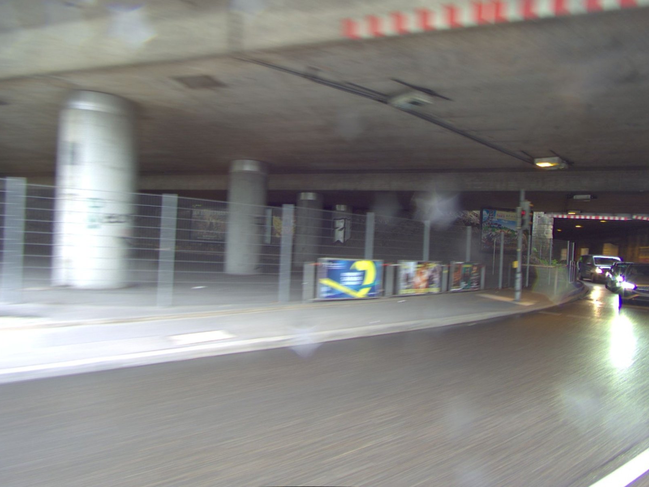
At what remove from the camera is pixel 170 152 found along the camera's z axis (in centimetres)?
1573

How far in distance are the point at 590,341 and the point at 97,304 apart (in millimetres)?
8713

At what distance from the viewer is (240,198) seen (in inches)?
626

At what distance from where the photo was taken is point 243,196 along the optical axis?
15.9 metres

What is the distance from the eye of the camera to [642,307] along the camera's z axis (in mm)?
12116

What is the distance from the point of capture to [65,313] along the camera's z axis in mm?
6449

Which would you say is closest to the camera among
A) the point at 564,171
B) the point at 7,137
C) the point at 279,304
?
the point at 279,304

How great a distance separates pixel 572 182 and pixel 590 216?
748 inches

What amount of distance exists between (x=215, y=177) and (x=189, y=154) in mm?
8156

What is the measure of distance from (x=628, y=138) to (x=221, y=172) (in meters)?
19.3

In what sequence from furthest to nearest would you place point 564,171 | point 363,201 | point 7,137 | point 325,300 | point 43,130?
point 363,201, point 564,171, point 7,137, point 43,130, point 325,300

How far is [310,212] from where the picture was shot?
2337 cm

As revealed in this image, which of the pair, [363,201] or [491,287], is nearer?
[491,287]

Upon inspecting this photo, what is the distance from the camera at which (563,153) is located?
12948 millimetres

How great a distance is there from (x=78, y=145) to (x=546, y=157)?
43.8 feet

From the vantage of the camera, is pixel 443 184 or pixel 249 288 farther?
pixel 443 184

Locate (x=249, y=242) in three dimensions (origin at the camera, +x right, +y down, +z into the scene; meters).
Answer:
(-3.03, -0.06, 16.03)

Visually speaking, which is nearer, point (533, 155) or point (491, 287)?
point (533, 155)

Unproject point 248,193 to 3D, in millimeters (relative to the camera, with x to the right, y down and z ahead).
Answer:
(-3061, -1915, 15931)

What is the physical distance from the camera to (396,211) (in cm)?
3378

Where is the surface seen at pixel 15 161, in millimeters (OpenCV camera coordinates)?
(-16131, -4121, 20294)

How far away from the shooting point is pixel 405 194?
24.1 meters

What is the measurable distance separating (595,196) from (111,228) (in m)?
22.6
